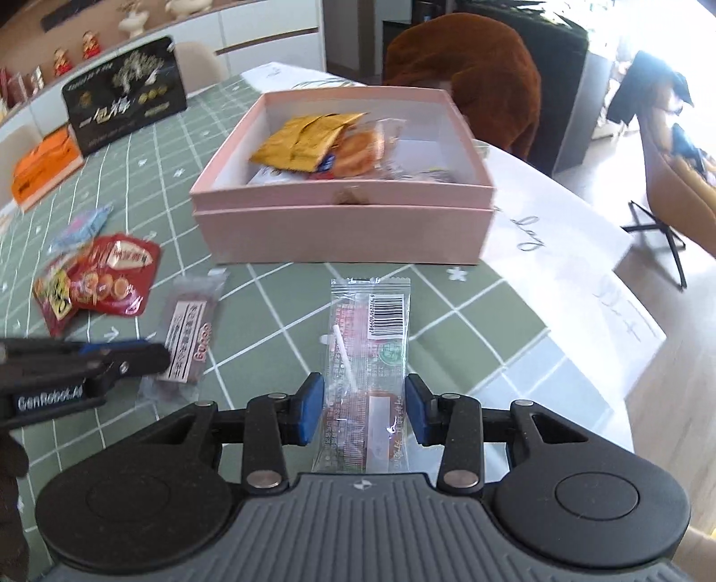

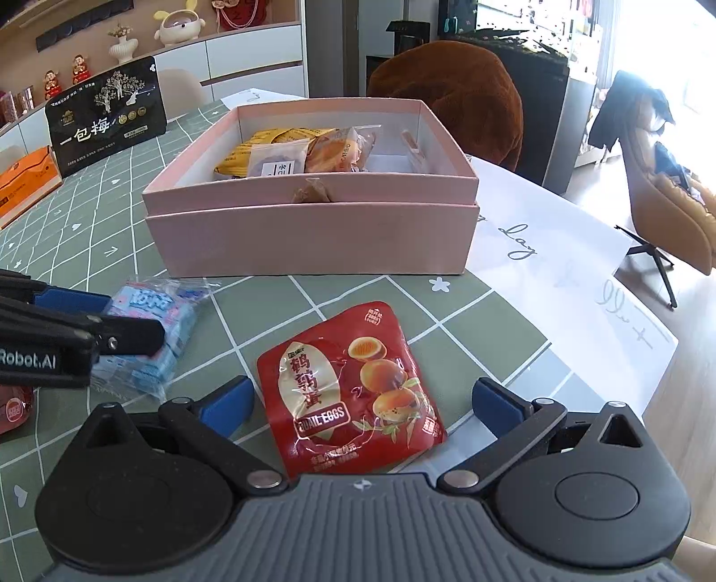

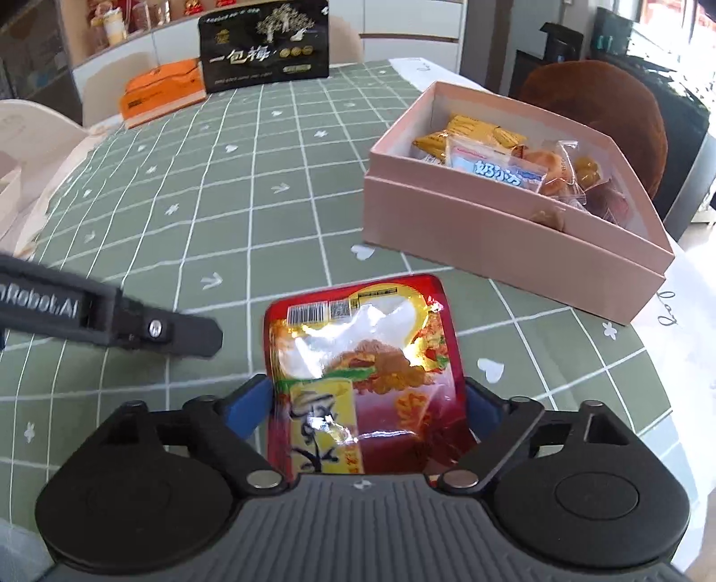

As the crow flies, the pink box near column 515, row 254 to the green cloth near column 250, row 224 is 7 inches.
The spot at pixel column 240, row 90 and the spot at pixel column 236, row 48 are 3 inches apart.
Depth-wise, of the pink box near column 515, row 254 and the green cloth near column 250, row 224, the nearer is the pink box.
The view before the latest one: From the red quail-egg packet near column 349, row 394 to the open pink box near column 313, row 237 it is 4 inches.
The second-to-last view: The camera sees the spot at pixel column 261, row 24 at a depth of 44 inches.
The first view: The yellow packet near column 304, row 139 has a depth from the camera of 10 inches.
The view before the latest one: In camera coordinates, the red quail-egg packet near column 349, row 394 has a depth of 5 inches.
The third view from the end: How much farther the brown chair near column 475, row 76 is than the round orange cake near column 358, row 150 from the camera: 17 inches.
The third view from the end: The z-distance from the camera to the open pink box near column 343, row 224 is 8 inches.
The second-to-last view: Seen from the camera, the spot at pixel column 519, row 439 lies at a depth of 3 inches.
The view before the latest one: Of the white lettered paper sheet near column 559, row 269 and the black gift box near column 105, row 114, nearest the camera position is the white lettered paper sheet.
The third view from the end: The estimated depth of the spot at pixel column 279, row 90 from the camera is 19 inches.
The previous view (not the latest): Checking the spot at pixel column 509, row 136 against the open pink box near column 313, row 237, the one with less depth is the open pink box near column 313, row 237.
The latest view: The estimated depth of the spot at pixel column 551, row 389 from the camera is 6 inches.
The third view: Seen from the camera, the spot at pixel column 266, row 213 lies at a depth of 10 inches.
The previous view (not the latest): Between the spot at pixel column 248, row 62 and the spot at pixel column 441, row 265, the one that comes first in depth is the spot at pixel column 441, row 265.
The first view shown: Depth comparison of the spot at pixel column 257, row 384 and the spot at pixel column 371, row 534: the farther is the spot at pixel column 257, row 384.
